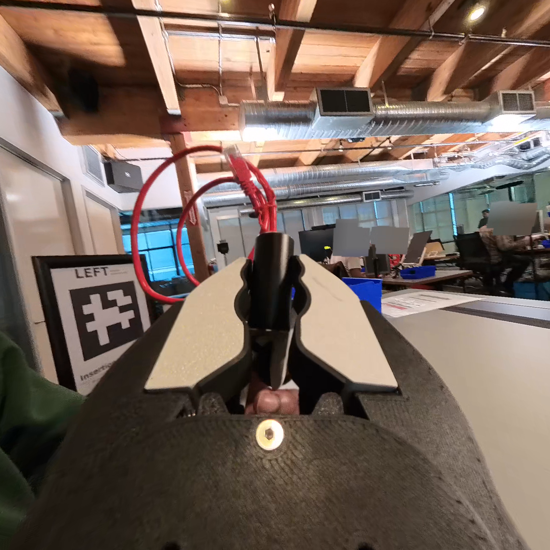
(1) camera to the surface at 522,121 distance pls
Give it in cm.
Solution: 347.4 cm
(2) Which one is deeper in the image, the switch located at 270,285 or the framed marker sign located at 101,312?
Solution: the framed marker sign
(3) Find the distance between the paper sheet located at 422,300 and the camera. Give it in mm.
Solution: 737 mm
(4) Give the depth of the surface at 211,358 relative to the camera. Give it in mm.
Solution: 70 mm
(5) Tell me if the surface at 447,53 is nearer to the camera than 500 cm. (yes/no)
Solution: yes
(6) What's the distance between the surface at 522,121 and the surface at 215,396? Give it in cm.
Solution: 558.4 cm
